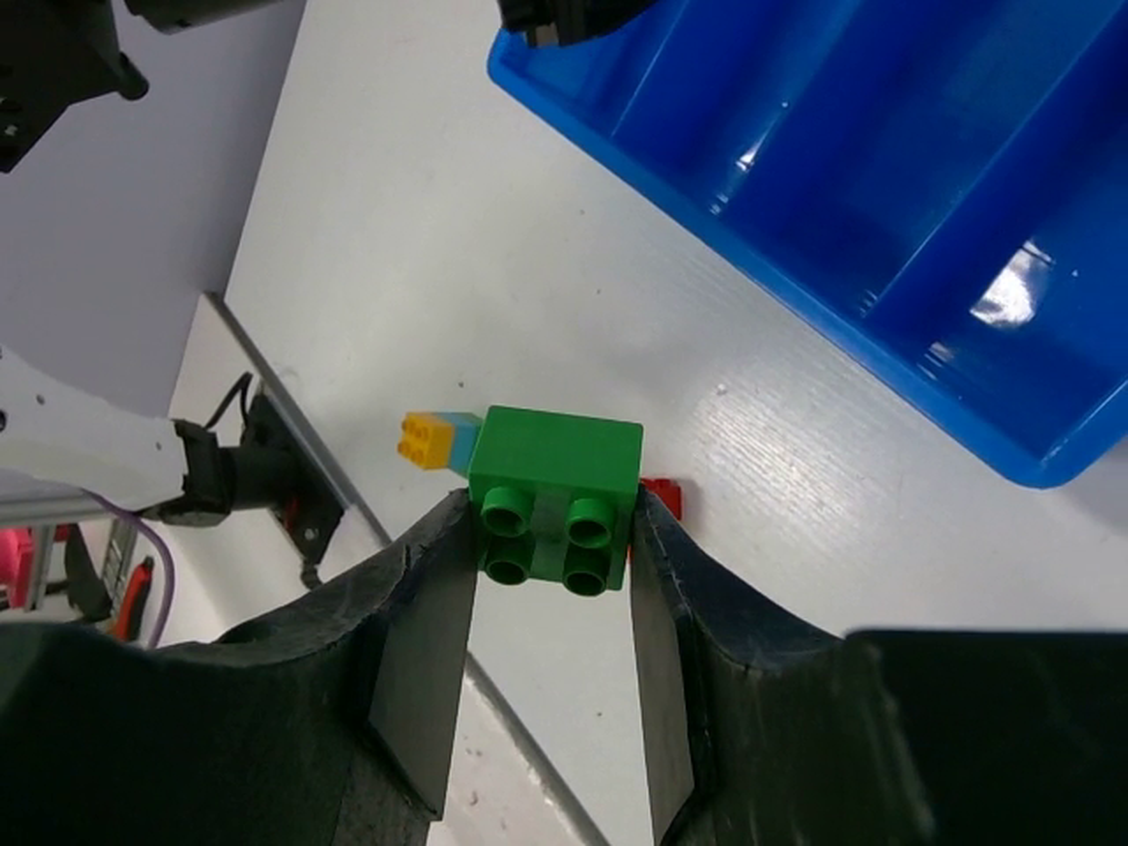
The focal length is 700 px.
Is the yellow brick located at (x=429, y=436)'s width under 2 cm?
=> No
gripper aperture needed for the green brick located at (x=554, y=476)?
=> About 3.1 cm
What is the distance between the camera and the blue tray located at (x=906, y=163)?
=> About 31.5 cm
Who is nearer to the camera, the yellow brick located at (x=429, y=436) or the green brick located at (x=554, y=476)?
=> The green brick
